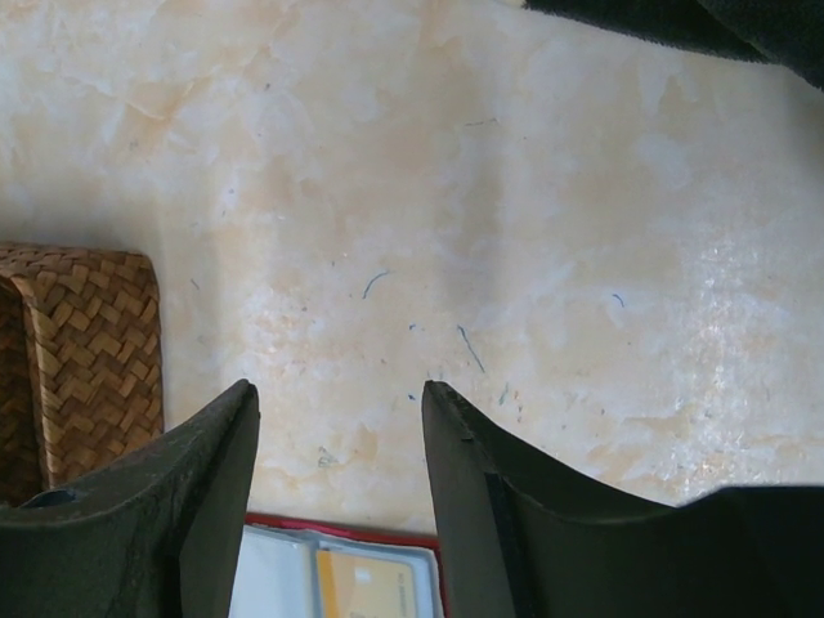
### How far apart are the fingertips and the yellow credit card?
189 millimeters

